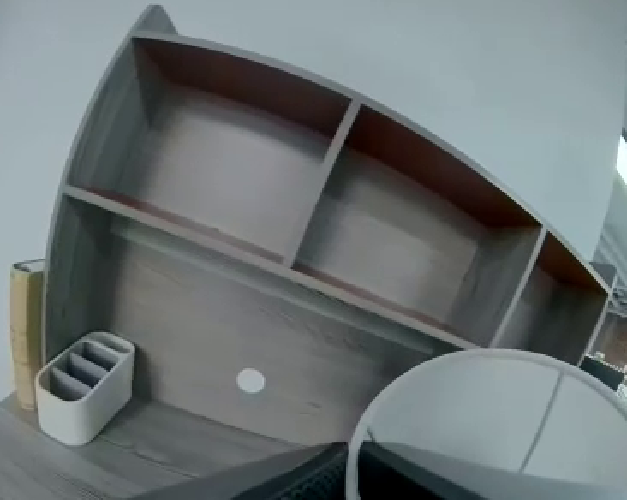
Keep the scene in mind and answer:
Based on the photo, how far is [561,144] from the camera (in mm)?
446

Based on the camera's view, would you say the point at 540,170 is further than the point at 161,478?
Yes

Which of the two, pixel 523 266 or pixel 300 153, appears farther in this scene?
pixel 300 153

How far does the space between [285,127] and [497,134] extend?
1.295ft

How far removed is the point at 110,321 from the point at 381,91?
0.612 m

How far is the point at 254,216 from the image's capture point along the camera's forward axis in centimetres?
41.3

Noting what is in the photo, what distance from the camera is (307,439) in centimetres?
42.1

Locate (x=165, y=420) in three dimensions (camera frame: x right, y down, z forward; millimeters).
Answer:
(-276, 283, 367)

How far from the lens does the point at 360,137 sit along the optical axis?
0.373 m

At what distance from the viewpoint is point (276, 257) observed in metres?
0.360

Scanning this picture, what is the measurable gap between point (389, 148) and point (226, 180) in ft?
0.804

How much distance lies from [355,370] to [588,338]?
1.554ft

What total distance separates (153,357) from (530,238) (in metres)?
0.655

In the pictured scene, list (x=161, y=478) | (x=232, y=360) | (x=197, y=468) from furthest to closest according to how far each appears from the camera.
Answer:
1. (x=232, y=360)
2. (x=197, y=468)
3. (x=161, y=478)

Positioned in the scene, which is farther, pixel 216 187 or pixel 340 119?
pixel 216 187

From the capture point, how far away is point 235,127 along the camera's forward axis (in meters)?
0.410

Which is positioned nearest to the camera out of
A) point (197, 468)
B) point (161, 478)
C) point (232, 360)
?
point (161, 478)

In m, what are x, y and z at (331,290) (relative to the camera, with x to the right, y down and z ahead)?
(0.020, 0.044, 0.288)

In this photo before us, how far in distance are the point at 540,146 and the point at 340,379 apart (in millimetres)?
645

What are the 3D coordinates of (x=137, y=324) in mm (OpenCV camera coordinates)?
(-313, 114, 406)

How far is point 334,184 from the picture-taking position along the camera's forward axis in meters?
0.421

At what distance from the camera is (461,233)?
0.433 metres

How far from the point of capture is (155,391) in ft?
1.338
